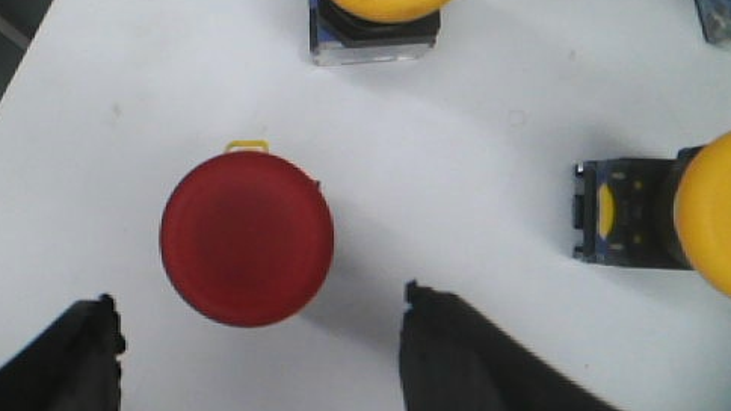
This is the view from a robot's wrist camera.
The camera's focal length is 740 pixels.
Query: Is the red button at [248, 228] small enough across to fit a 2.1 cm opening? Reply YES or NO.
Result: NO
